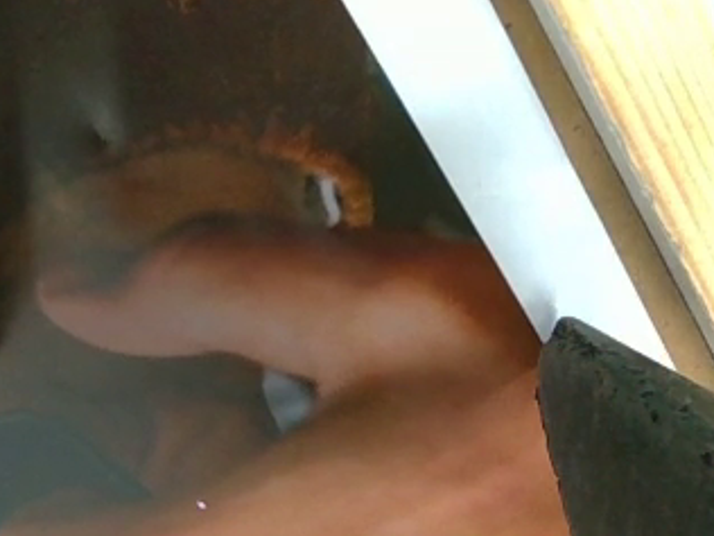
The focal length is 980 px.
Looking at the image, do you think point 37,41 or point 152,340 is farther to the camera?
point 152,340

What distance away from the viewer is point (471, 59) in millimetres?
129

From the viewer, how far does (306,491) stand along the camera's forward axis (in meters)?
0.17

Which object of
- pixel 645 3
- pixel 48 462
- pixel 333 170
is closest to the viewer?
pixel 645 3

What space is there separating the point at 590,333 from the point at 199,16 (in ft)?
0.23

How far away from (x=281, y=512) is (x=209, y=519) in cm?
1.3

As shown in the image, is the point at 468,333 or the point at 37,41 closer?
the point at 37,41

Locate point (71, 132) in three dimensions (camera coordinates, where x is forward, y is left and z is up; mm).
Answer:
(128, 38, 18)

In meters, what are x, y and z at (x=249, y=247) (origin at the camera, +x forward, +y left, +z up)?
(0.141, 0.016, 0.003)

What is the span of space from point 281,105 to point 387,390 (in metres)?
0.05

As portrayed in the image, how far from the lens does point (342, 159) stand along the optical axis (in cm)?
13.5

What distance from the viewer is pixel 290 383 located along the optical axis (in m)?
0.16

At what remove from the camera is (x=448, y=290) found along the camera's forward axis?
0.489ft

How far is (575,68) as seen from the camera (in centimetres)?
12.5

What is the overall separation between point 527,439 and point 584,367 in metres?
0.04

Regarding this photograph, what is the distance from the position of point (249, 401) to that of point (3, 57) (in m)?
0.07

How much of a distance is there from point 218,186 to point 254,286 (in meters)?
0.02

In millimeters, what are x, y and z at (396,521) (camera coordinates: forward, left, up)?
(175, -6, -44)

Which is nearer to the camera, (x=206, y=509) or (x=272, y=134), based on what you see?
(x=272, y=134)

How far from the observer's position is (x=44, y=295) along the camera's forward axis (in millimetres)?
141

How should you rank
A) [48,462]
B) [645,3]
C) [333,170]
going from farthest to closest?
[48,462], [333,170], [645,3]

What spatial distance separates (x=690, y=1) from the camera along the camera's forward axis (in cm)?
11.5

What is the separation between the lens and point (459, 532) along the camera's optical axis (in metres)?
0.18
